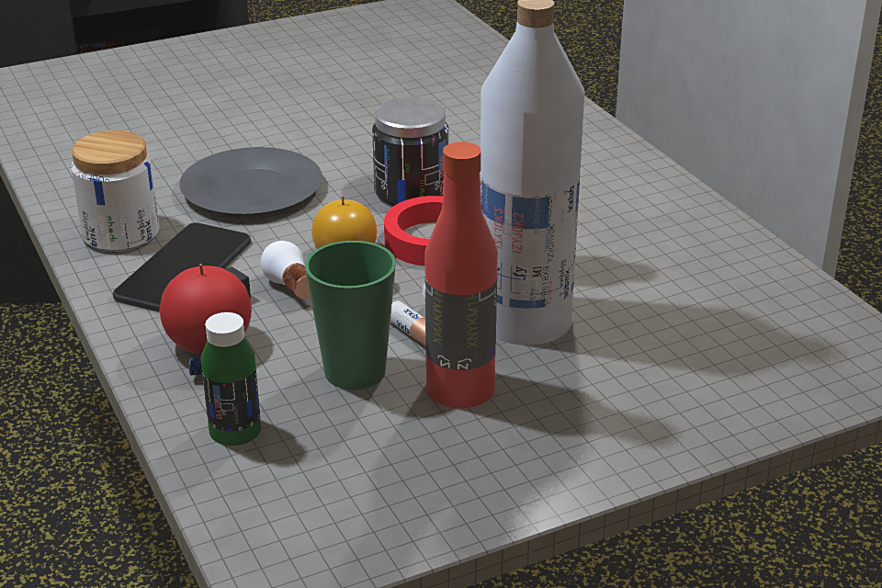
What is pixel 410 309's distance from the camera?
1314mm

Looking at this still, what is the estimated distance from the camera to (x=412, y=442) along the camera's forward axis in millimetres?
1180

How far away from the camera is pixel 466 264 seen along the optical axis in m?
1.144

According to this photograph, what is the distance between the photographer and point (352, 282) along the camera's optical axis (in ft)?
4.106

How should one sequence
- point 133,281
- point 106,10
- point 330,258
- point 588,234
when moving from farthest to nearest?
point 106,10 → point 588,234 → point 133,281 → point 330,258

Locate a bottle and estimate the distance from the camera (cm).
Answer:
(460, 288), 115.5 cm

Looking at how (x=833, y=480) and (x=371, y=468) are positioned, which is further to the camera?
(x=833, y=480)

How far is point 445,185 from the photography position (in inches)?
44.50

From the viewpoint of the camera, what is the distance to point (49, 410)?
7.840 ft

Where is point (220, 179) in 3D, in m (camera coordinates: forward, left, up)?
(1.563, 0.243, 0.126)

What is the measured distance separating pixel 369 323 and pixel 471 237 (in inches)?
4.95

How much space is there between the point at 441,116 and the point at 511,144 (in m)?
0.299

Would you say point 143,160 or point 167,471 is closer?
point 167,471

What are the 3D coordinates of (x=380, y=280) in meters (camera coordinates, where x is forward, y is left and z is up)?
(1.181, 0.050, 0.011)

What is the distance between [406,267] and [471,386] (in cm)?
23.8

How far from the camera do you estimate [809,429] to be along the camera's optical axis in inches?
47.00

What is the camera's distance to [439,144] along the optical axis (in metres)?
1.486

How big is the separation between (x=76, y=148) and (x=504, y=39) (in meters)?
0.699
